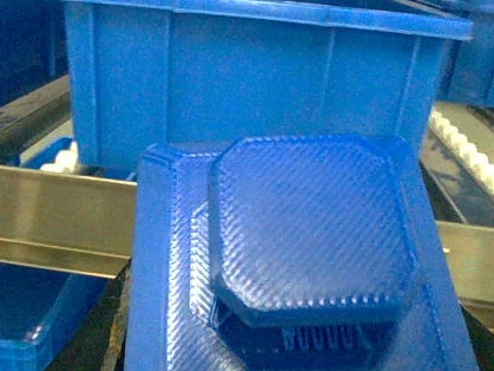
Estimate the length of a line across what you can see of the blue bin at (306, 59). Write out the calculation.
Physical span ≈ 31.6 cm
Endpoints: (73, 76), (446, 50)
Span in pixels = sqrt((446 - 73)^2 + (76 - 50)^2) = 374 px
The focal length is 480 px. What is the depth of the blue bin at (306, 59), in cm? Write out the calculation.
Distance from the camera = focal length * physical span / span in pixels = 480 * 31.6 / 374 = 40.6 cm
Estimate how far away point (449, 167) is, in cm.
48.9
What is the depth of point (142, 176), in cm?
7.9
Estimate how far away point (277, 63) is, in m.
0.397
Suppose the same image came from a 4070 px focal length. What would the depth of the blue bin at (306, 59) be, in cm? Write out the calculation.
Distance from the camera = focal length * physical span / span in pixels = 4070 * 31.6 / 374 = 343.9 cm
